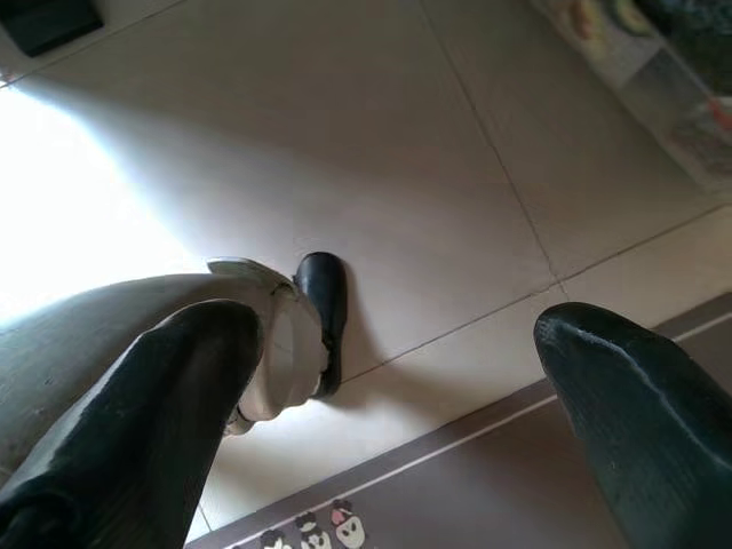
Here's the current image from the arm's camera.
(1) distance from camera to the point at (68, 185)? I need it in m. Leave out the unit.
Solution: 0.657
(2) distance camera the point at (182, 184)
I need it in m. Leave out the unit.
Solution: 0.651
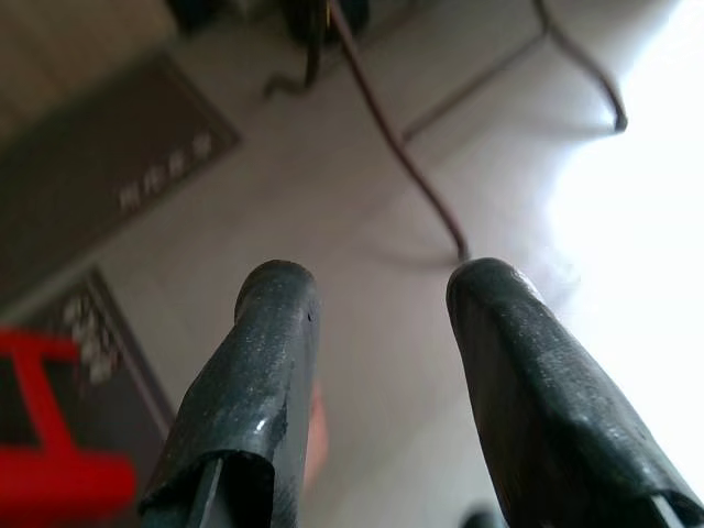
(3) distance from camera to the point at (25, 254)? I need it in m. Leave out the unit.
Solution: 0.937
(4) distance camera the point at (626, 178)
I need it in m. Leave out the unit.
Solution: 0.794
